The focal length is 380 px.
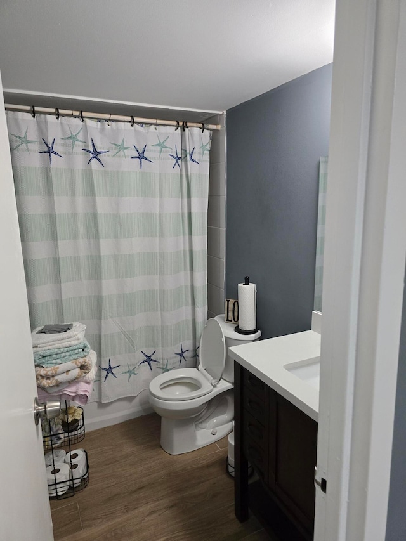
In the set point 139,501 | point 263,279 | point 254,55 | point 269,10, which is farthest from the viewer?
point 263,279

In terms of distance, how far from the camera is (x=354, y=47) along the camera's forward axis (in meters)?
0.63

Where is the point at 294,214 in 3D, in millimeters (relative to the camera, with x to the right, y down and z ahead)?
(496, -307, 2092)

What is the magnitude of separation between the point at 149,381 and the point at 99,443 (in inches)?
19.8

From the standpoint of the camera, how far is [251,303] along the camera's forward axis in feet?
7.69

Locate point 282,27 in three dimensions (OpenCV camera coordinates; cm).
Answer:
(29, -88, 140)

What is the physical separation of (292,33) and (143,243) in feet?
5.04

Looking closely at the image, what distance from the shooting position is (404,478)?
2.59 ft

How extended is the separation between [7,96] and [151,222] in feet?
3.67

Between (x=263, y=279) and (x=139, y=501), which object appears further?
(x=263, y=279)

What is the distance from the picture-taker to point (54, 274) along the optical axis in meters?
2.40

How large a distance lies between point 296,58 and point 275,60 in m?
0.09

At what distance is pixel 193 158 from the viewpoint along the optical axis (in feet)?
8.59

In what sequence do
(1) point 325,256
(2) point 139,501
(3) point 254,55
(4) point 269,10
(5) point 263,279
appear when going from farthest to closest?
(5) point 263,279
(2) point 139,501
(3) point 254,55
(4) point 269,10
(1) point 325,256

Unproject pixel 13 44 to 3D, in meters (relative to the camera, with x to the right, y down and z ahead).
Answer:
(-0.75, -0.89, 1.52)

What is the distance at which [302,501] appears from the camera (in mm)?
1402

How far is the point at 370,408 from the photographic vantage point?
69 centimetres

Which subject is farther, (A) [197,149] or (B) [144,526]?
(A) [197,149]

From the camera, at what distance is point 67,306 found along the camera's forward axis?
2.45 metres

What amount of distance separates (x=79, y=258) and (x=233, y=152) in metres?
1.23

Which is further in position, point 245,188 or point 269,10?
point 245,188

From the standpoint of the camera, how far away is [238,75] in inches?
75.3

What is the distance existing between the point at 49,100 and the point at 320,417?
7.84 ft
